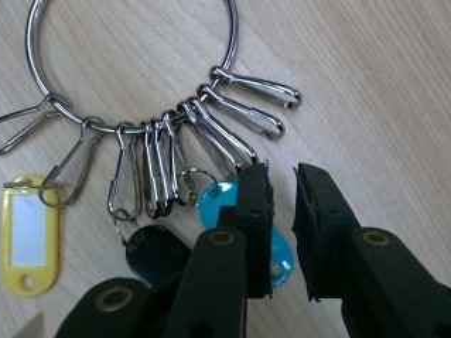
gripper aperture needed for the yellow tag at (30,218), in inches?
roughly 0.8 in

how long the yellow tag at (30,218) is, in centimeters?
I'd put the yellow tag at (30,218) at 4.7 cm.

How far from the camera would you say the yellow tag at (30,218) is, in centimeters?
I'd say 11.9 cm.

